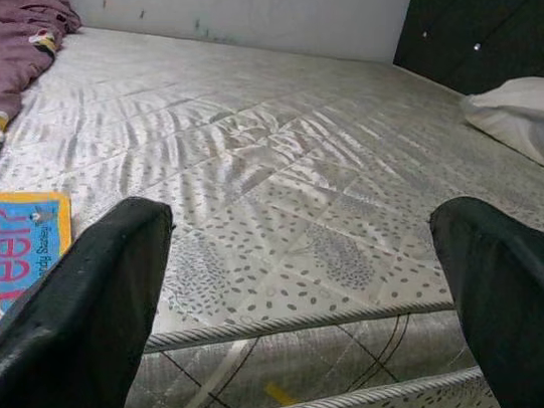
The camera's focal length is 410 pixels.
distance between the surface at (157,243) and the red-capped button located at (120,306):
not in frame
distance camera to the surface at (273,347):
0.319 m
lens-to-white pillow distance:
0.853 m
